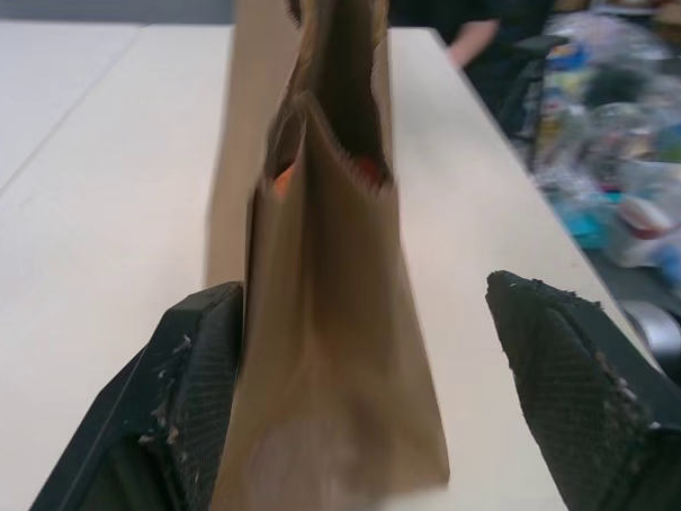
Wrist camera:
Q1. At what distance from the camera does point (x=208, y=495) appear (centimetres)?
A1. 7.2 cm

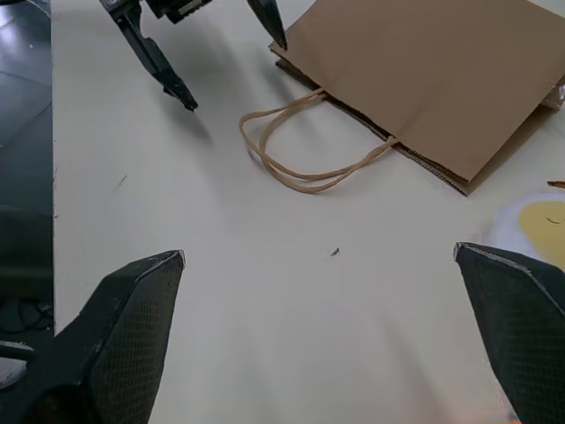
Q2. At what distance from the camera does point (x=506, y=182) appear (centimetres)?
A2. 28.1 cm

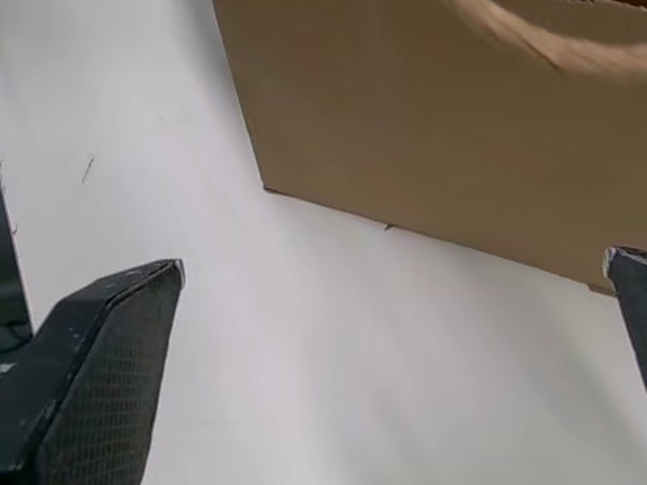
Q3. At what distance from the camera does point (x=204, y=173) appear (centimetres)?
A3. 30.0 cm

